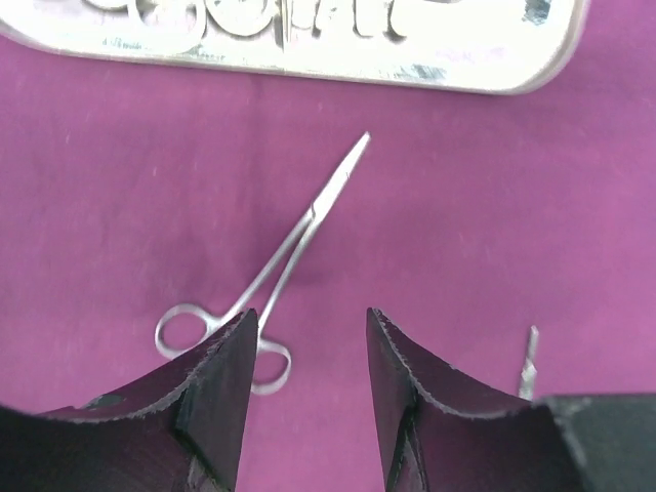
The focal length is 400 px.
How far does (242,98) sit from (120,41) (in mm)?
48

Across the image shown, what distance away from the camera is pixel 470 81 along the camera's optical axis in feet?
0.610

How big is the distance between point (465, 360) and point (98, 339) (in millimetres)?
199

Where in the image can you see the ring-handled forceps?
(298, 235)

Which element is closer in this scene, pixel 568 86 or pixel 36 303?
pixel 36 303

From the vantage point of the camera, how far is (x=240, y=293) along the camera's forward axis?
0.639ft

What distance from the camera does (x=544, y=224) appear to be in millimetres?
222

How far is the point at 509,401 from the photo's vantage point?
0.224 ft

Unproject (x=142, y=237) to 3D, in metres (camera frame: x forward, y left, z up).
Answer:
(0.176, 0.085, 0.005)

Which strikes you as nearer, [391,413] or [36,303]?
[391,413]

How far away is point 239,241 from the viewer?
0.187 metres

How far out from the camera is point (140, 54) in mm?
151

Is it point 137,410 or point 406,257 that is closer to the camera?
point 137,410

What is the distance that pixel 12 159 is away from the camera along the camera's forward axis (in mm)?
156

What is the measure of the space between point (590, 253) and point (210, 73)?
229mm

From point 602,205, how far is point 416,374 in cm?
20.2

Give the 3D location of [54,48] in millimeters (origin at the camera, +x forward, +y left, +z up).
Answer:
(148, 105, 75)

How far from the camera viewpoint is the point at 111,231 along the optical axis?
0.566ft
